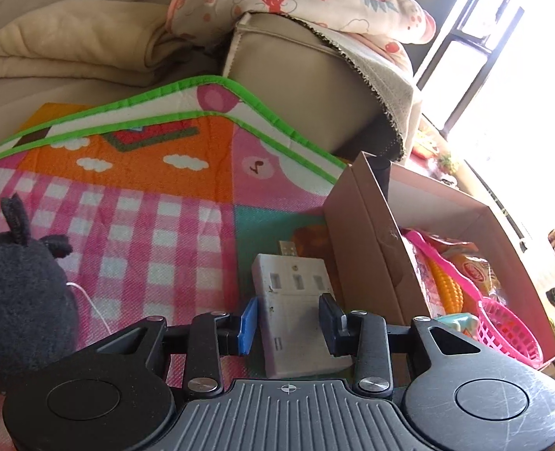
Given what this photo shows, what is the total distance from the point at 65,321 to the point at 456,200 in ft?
1.080

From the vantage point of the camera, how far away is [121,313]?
0.465ft

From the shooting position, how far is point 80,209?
0.172 meters

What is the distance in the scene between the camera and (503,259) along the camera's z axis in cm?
24.4

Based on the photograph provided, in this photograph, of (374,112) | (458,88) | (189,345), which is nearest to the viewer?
(189,345)

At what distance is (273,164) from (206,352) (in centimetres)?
23.1

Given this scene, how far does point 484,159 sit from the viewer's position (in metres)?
1.974

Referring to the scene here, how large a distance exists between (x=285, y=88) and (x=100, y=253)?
248mm

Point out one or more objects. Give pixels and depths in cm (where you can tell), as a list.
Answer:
- white socket strip [293, 304]: 15.0 cm
- beige sofa [306, 75]: 28.5 cm
- colourful play mat [150, 222]: 19.0 cm
- pink basket [508, 330]: 17.5 cm
- black plush toy [11, 304]
- toy corn cob [446, 288]: 19.1 cm

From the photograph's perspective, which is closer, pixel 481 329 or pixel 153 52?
pixel 481 329

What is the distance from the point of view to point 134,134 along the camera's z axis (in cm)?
24.0

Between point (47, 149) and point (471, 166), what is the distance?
8.611 feet

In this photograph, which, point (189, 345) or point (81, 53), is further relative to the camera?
point (81, 53)

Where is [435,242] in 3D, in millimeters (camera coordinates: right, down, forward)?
(135, 14, 224)

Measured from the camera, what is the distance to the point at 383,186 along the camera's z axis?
221 mm

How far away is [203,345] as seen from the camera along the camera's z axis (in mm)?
78

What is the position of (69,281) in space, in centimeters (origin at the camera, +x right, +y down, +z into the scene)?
(-12.4, 3.2, 13.8)

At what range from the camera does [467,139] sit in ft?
7.057
